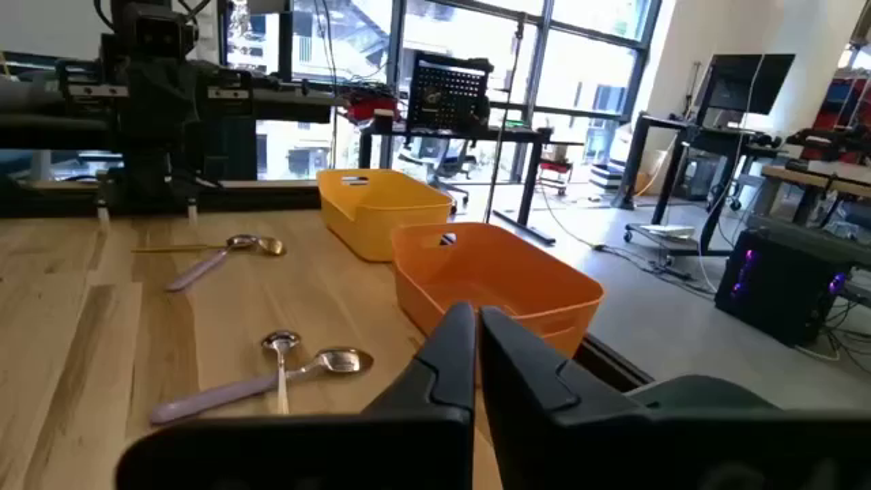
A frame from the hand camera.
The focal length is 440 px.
find the forward offset of the spoon at (343, 361) from the fingertips along the gripper's pointing direction
In inches, please. Use a full sentence.
Answer: The fingertips would draw level with the spoon at (343, 361) after a forward move of 8.5 inches.
Need the left-right offset of the spoon at (343, 361) wrt the fingertips. In inches, please. Use a full sentence.
Answer: The sideways correction needed to align the end effector with the spoon at (343, 361) is 3.8 inches left.
